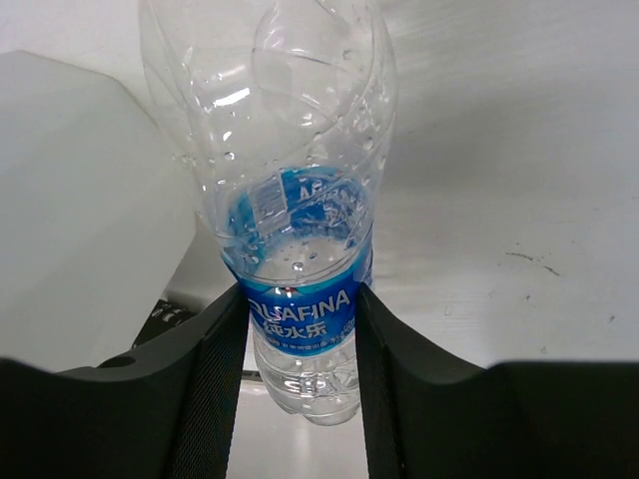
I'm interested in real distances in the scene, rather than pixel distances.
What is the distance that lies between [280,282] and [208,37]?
13.3 cm

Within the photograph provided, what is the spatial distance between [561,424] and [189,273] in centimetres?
31.9

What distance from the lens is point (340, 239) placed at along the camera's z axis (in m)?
0.126

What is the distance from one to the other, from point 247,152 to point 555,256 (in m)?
0.184

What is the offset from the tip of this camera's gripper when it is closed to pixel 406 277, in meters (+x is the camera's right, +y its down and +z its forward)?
(0.065, 0.005, 0.113)

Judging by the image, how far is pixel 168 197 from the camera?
0.233m

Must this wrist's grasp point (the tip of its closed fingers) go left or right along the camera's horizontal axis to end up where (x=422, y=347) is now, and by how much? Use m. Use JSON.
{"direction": "right", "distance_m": 0.029}

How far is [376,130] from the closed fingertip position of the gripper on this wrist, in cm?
9.4

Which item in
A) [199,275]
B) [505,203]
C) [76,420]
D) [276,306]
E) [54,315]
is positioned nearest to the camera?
[76,420]

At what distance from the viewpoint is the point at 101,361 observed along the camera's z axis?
0.602 ft

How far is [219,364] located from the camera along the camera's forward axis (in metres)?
0.101

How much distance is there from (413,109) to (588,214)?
10.6 cm

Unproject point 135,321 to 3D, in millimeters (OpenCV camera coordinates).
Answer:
(-100, 41, 210)

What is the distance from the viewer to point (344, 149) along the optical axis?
19.9 centimetres

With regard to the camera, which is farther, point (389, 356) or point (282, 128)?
point (282, 128)

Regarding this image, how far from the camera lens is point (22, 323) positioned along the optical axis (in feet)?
0.477

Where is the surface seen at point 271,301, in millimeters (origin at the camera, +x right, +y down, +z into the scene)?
(-16, 18, 126)

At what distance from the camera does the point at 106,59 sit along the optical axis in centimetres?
20.9

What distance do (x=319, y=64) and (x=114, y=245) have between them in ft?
0.429

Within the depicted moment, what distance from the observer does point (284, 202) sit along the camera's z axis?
0.123 m

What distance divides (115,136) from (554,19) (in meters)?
0.206

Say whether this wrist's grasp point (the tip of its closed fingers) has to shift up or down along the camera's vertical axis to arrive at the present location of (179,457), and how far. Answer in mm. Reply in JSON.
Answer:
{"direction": "down", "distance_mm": 24}

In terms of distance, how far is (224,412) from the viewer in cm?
10.6

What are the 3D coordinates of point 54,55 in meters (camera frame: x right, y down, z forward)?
(-0.148, -0.106, 0.216)

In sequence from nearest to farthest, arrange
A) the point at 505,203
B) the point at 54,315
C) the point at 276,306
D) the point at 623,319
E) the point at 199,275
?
the point at 276,306
the point at 54,315
the point at 505,203
the point at 623,319
the point at 199,275

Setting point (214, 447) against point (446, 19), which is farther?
point (446, 19)

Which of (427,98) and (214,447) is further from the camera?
(427,98)
